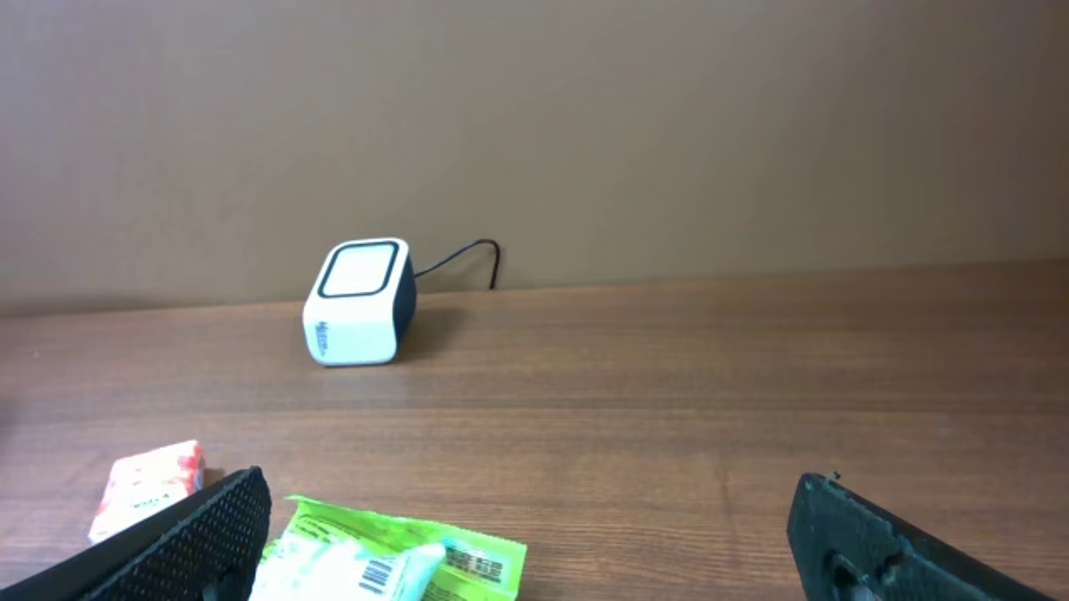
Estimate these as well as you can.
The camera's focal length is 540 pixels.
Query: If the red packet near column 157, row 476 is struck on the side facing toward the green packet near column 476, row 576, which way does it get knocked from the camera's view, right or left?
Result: left
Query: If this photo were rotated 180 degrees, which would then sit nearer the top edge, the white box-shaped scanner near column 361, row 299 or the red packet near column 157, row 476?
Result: the red packet
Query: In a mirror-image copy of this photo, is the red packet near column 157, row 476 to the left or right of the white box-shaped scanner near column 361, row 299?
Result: right
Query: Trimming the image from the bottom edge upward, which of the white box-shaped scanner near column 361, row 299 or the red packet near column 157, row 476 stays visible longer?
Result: the white box-shaped scanner
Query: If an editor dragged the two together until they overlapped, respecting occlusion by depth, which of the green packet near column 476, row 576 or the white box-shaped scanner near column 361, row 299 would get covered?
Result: the white box-shaped scanner
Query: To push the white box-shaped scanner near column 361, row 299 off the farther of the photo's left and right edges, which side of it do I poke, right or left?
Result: left
